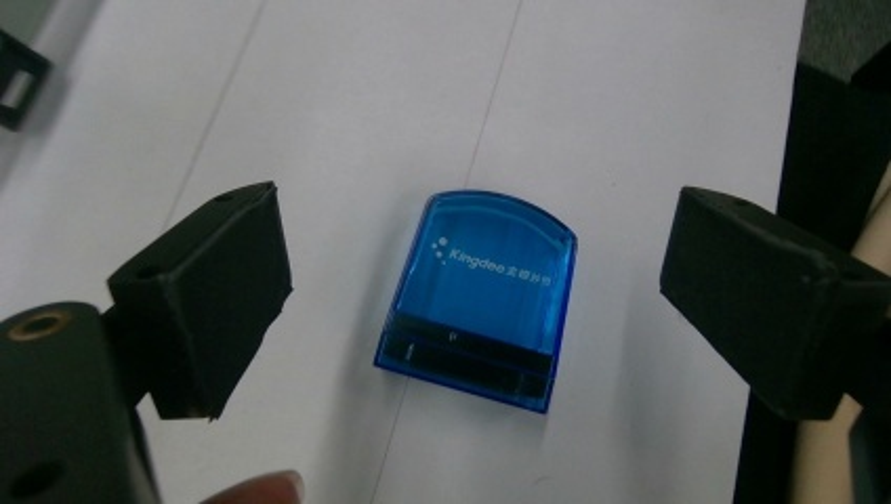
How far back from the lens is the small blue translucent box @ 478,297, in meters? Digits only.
0.131

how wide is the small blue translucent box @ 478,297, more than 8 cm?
no

